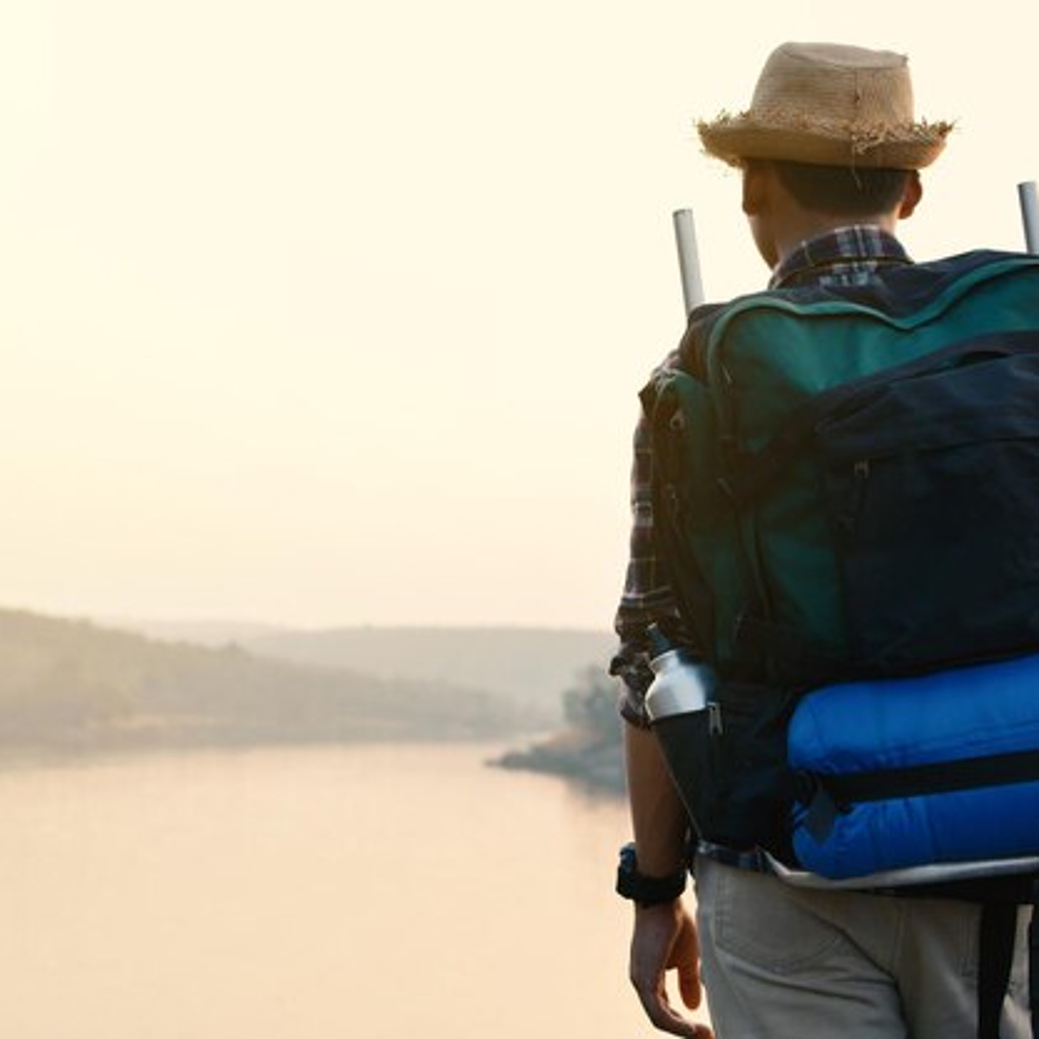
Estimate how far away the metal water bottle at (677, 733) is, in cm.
423.7
